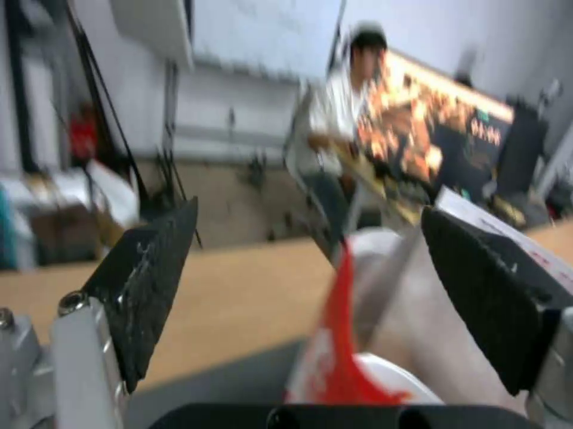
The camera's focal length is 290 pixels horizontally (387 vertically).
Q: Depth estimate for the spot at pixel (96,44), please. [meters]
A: about 2.07 m
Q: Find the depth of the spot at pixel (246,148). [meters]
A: about 2.94 m
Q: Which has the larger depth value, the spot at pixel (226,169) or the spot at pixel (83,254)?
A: the spot at pixel (226,169)
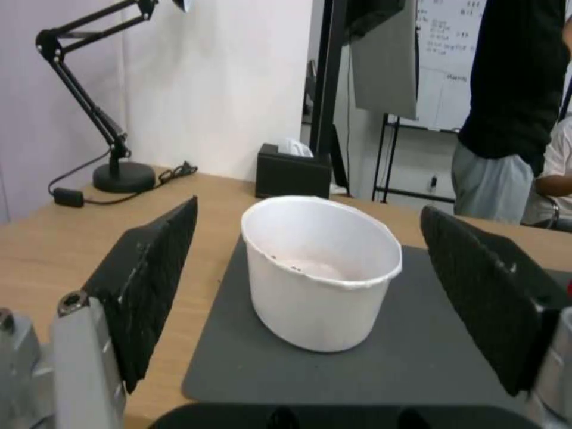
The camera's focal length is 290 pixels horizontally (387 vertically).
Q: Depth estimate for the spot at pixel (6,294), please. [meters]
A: about 0.38 m
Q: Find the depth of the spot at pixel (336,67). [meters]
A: about 0.91 m
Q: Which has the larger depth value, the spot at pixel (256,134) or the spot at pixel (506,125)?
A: the spot at pixel (506,125)
